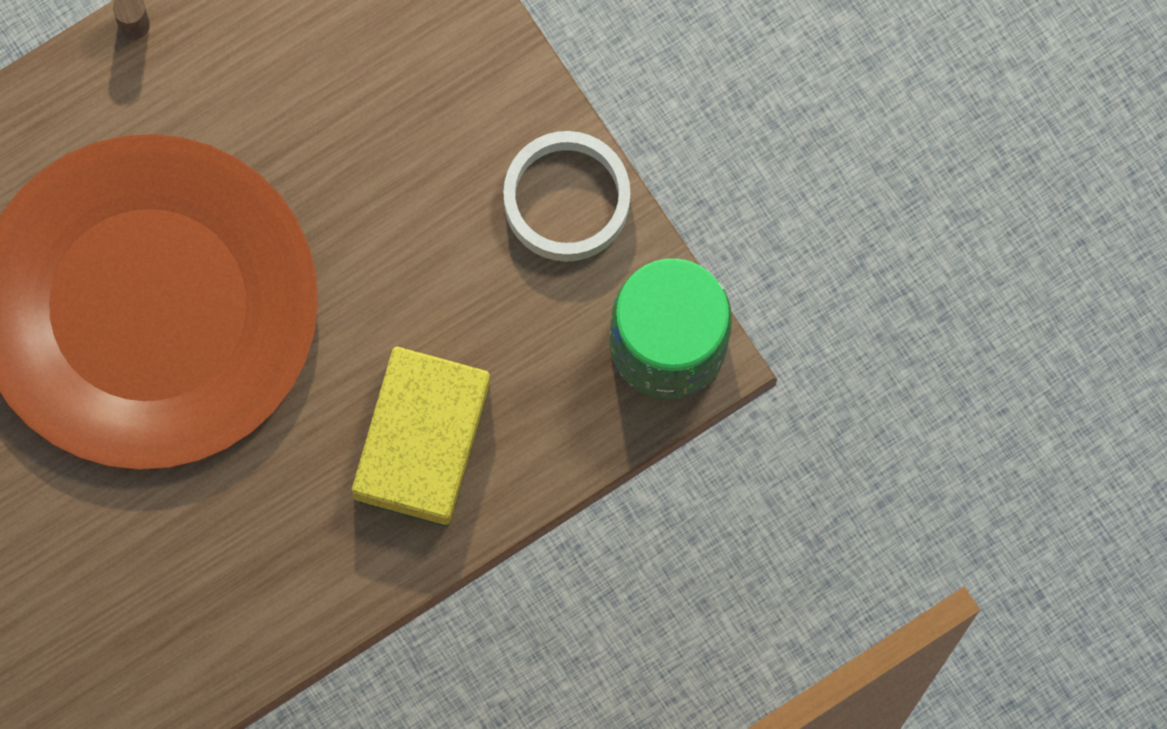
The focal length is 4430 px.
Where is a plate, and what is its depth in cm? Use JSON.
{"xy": [151, 301], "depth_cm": 322.3}
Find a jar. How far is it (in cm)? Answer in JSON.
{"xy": [670, 328], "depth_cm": 312.2}
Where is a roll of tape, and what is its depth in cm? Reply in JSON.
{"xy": [575, 145], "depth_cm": 323.8}
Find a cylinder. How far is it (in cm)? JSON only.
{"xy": [131, 18], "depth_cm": 322.4}
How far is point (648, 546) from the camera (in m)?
4.04
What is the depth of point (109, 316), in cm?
322.0
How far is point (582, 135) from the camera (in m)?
3.23
